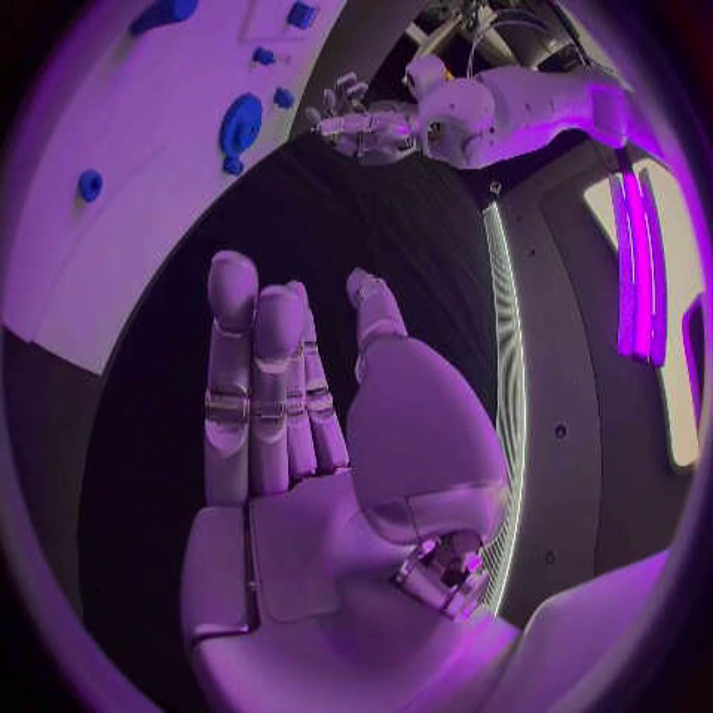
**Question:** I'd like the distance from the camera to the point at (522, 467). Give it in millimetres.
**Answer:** Approximately 1240 mm

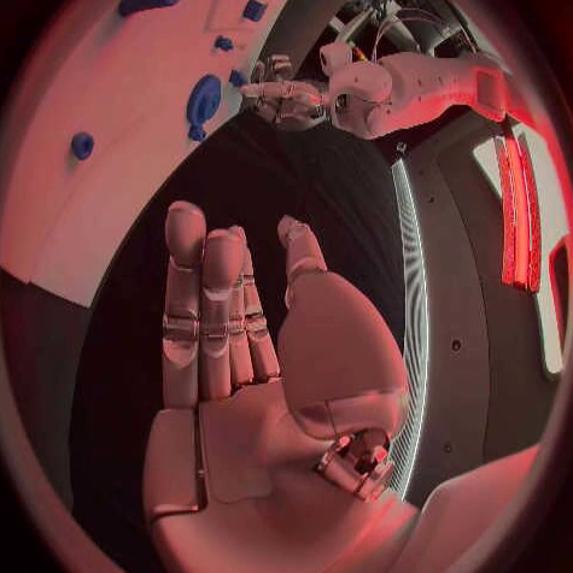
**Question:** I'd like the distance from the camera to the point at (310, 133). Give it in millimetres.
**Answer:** Approximately 1040 mm

